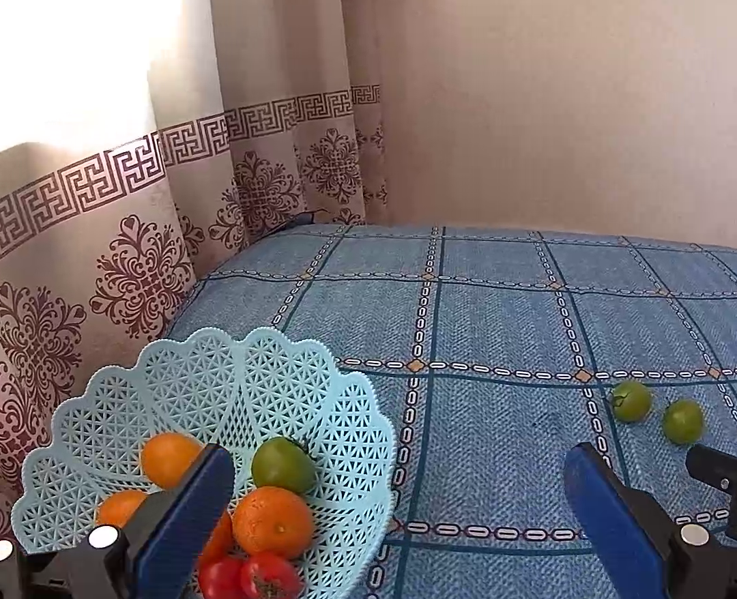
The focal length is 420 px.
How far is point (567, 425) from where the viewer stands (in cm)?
24.4

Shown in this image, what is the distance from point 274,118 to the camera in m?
0.56

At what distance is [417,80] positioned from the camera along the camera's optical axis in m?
0.98

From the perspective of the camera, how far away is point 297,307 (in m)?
0.38

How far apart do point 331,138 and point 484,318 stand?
0.53 m

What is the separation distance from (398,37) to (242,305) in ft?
2.93

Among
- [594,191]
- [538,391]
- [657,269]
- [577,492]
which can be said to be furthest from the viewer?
[594,191]

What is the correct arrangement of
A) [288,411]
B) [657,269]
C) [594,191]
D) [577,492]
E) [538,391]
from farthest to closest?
[594,191]
[657,269]
[538,391]
[288,411]
[577,492]

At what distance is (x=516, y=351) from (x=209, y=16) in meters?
0.50

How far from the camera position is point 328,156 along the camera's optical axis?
2.461 feet

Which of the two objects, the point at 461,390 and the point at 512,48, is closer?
the point at 461,390

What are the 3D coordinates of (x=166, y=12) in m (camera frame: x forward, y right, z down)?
(0.355, -0.232, -0.329)

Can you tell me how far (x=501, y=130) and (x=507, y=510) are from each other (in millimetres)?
1005

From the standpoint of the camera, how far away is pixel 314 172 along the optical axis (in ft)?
2.50

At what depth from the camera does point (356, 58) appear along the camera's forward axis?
3.085 ft

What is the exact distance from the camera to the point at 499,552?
0.18 metres

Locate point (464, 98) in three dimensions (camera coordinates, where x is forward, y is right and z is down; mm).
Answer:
(976, 237, -521)

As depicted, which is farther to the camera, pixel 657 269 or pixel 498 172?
pixel 498 172

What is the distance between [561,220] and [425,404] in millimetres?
970

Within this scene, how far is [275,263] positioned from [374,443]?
1.028ft

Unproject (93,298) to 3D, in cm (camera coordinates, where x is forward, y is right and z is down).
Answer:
(36.6, -28.2, -0.7)

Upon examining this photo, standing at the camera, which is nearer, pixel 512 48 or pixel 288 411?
pixel 288 411

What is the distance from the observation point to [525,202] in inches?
41.87
